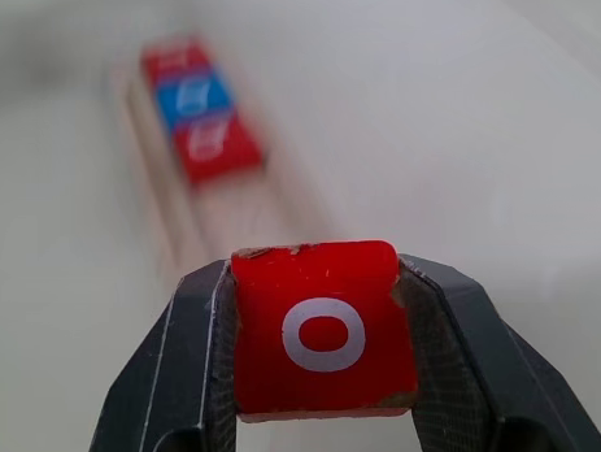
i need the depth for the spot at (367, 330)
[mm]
Approximately 91 millimetres.
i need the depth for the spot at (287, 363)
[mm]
Approximately 90 millimetres.
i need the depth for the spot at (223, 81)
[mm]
Approximately 228 millimetres.
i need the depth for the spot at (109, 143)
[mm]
Approximately 213 millimetres.
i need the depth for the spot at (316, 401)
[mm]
Approximately 88 millimetres.
